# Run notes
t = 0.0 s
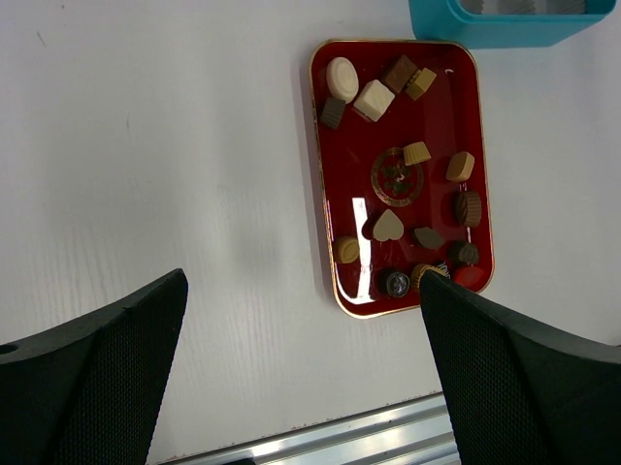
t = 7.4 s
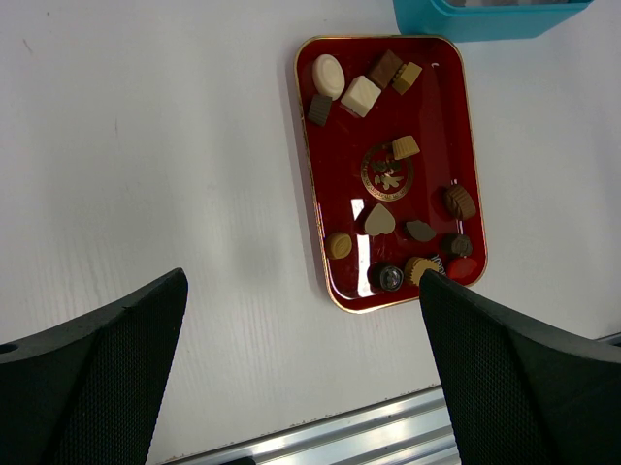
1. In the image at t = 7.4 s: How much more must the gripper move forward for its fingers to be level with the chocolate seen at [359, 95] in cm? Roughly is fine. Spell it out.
twenty-two centimetres
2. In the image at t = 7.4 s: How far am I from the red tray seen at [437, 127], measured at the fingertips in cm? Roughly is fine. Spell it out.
twenty-eight centimetres
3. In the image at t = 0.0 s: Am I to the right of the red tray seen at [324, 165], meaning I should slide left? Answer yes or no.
no
